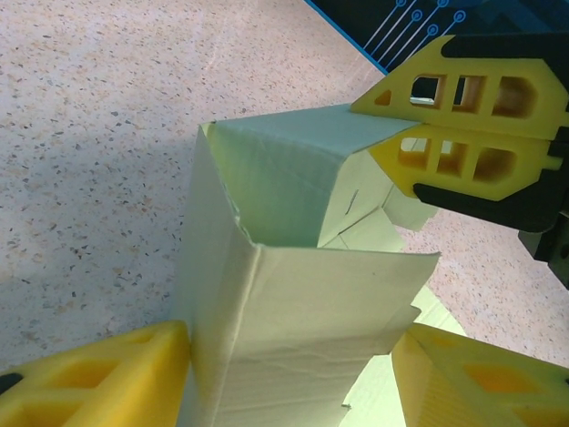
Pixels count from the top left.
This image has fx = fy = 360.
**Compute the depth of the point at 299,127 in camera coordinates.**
Approximately 10.0 cm.

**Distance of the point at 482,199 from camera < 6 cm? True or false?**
false

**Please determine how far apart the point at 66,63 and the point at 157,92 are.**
Estimated: 5.5 cm.

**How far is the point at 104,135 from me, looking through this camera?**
20.0 cm.

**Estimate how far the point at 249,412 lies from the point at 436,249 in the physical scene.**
approx 28.4 cm

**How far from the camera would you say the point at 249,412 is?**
Close to 9.4 cm.

